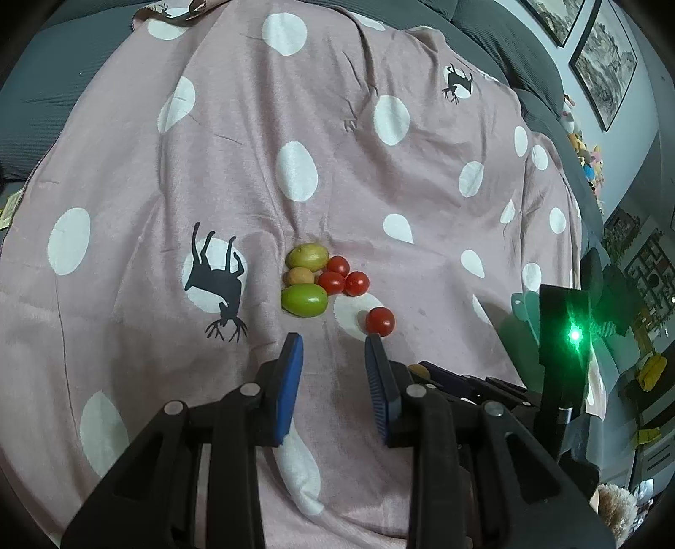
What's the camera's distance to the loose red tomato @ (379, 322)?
25.7 cm
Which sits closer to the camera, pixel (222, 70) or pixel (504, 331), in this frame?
Pixel (222, 70)
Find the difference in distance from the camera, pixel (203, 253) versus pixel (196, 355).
3.4 cm
